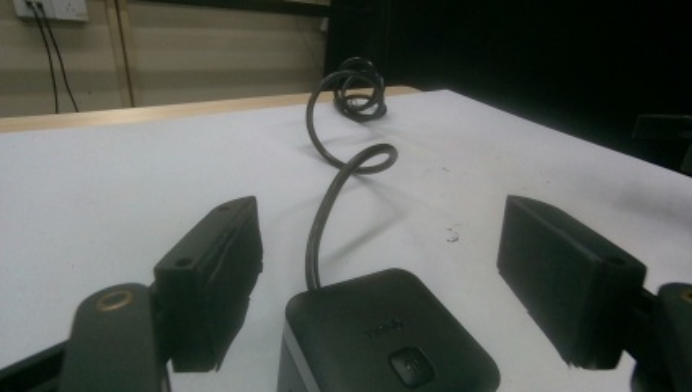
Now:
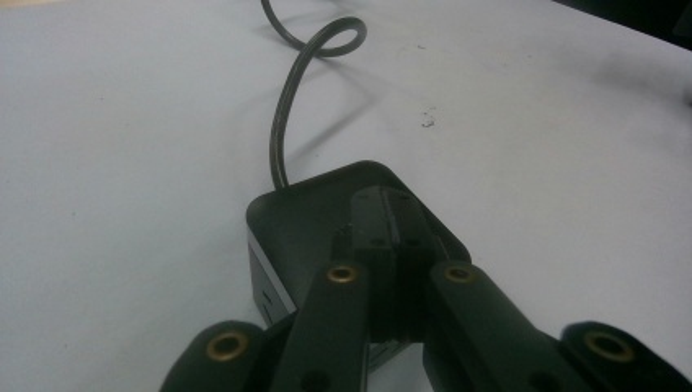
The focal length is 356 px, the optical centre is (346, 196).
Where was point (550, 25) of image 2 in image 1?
[566, 154]
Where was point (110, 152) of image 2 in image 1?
[163, 246]
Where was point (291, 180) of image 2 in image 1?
[323, 282]
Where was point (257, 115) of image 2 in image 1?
[295, 221]
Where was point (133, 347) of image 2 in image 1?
out of view
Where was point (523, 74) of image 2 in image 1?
[543, 197]
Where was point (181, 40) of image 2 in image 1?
[237, 154]
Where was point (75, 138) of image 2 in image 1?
[137, 231]
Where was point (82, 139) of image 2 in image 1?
[142, 233]
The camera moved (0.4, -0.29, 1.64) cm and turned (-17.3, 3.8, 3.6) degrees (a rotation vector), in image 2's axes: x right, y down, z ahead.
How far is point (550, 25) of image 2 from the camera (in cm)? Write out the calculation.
In image 1: (566, 154)
Lens distortion: small
Corrected for the turn = (566, 154) rotated by (17.3, -3.8, -3.6) degrees = (546, 27)
Shift in x = 546 - 550 = -4 px, too small to triangulate
Depth by eye ≈ 45.3 cm
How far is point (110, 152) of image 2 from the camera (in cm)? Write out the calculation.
In image 1: (163, 246)
Lens distortion: small
Corrected for the turn = (163, 246) rotated by (17.3, -3.8, -3.6) degrees = (133, 150)
Shift in x = 133 - 110 = 23 px
Pixels from centre = 133 - 346 = -213 px
Depth = (focal length × move right - pixels from centre × move ahead) / shift = (356 × 0.4 - (-213) × 1.64) / 23 = (142.4 - (-349.32)) / 23 = 491.72 / 23 = 21.4 cm
